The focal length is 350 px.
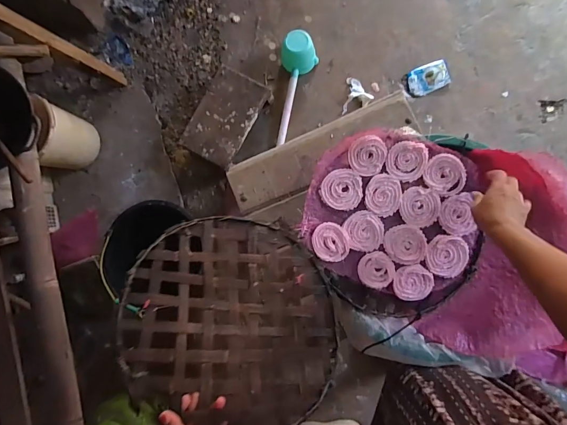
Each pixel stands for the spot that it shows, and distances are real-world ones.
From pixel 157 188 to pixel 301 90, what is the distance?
667 millimetres

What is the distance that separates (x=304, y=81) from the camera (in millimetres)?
1274

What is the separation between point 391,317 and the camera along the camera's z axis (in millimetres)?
722

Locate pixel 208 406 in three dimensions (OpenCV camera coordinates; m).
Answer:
(-0.106, 0.277, 0.501)

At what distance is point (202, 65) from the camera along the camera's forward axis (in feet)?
4.463

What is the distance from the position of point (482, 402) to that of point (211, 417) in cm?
40.6

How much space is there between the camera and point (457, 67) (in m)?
1.173

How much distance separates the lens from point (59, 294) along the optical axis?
1016 mm

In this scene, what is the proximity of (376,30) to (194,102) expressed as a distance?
72.6cm

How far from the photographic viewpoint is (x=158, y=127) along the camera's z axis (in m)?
1.390

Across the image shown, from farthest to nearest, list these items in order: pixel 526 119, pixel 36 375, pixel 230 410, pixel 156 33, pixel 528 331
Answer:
pixel 156 33, pixel 526 119, pixel 36 375, pixel 528 331, pixel 230 410

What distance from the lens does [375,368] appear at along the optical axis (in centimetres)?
118.1

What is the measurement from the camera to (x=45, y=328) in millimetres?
995

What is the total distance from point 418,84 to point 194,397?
3.790ft

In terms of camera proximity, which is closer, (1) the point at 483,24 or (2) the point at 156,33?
(1) the point at 483,24

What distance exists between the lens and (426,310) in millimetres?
705

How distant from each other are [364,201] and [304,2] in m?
0.957

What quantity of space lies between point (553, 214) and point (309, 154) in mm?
555

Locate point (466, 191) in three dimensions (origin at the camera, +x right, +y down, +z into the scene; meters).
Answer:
(0.364, -0.041, 0.680)

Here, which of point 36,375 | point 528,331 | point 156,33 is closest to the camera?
point 528,331

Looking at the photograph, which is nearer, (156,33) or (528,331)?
(528,331)

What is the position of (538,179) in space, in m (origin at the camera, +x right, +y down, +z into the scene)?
(0.476, -0.061, 0.633)

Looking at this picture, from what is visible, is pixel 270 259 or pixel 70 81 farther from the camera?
pixel 70 81
